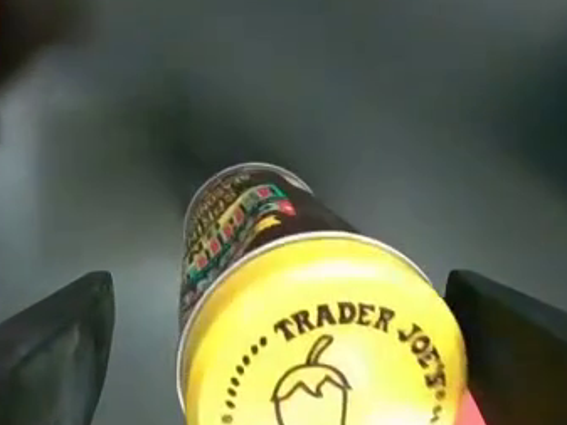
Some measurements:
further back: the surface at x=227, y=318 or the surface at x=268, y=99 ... the surface at x=268, y=99
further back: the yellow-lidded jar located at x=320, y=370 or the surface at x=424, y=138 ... the surface at x=424, y=138
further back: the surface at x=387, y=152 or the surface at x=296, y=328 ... the surface at x=387, y=152
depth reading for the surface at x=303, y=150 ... 0.19 meters
